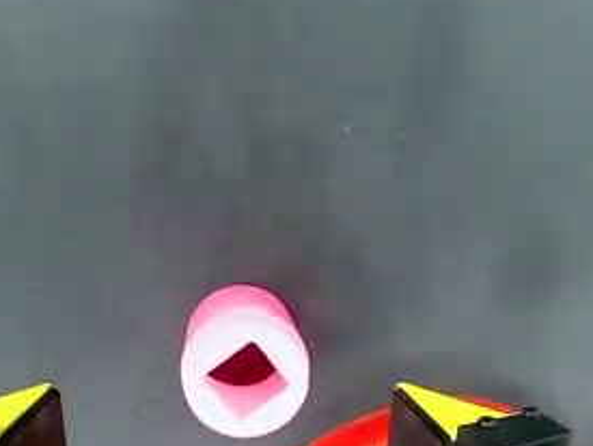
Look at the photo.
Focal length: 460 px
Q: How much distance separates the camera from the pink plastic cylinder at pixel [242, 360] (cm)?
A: Around 11.7 centimetres
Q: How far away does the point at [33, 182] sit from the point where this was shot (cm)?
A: Around 15.4 centimetres
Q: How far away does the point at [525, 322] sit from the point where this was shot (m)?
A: Around 0.184 metres
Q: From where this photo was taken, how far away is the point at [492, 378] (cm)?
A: Around 18.1 centimetres
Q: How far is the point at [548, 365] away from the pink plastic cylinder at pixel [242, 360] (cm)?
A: Around 15.6 centimetres
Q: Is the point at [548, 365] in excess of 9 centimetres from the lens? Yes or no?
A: Yes
